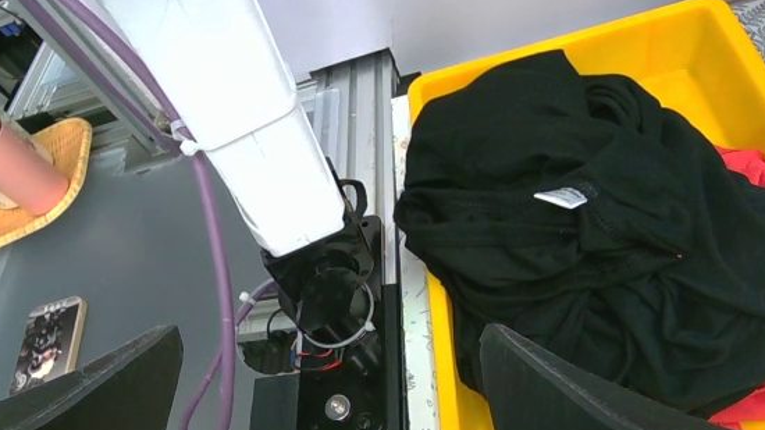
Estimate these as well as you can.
What's the left-right separation from the fingertips to the red garment at (753, 408), in centimetres? Count right as positive. Answer: 23.2
What's the distance from my viewpoint to the red garment at (753, 408), in centimetres? Answer: 29.8
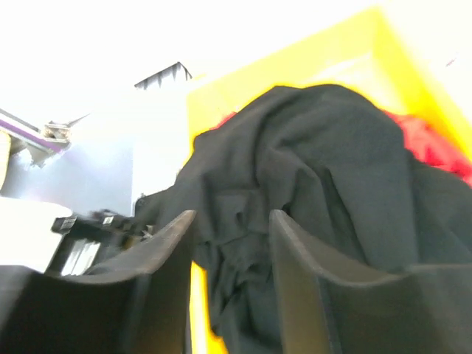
What's the left-right separation from the fingertips to the red garment at (430, 147), in centimetres? Use signs: + is right. Answer: 14.8
What's the distance from my viewpoint to the red garment at (430, 147), in centimetres? Answer: 21.7
